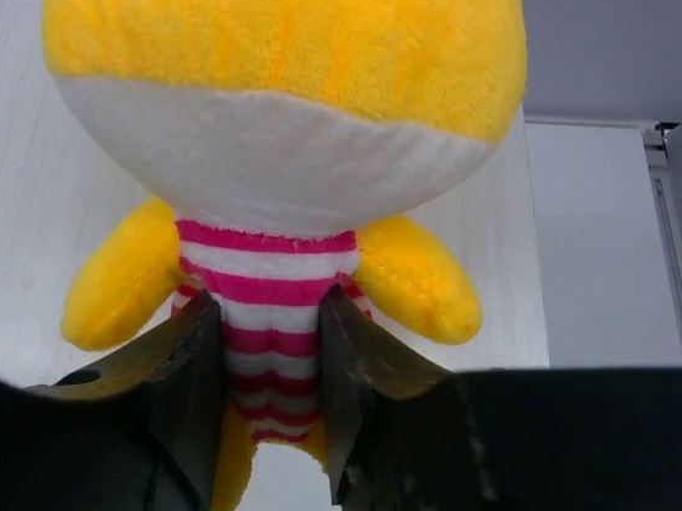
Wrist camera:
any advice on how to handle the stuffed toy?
grip it gently around the middle, since it's soft and its big head could make it tip.
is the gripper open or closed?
partly open
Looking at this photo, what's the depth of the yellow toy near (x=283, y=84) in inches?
About 3.3 inches.
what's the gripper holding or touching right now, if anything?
its fingers are around the striped body of a plush toy, and look to be touching it.
